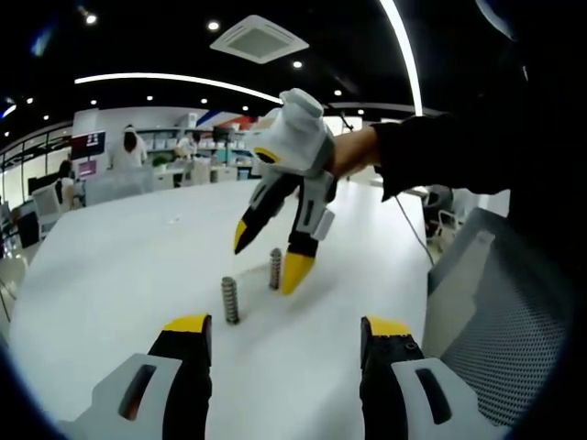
Query: Estimate the camera's range to point x=371, y=201.
1: 154 cm 2: 100 cm 3: 238 cm 4: 64 cm
Result: 2
Query: I want to know how far point x=365, y=70 is from the camera.
1: 395 cm 2: 255 cm
Result: 2
Query: Depth estimate for point x=247, y=189, please.
1: 50 cm 2: 35 cm 3: 71 cm 4: 102 cm
Result: 4
Query: Give me the depth of point x=330, y=275.
1: 30 cm 2: 56 cm
Result: 1
Query: Checking: how far is point x=443, y=211 from my camera right now?
1: 259 cm 2: 144 cm
Result: 1
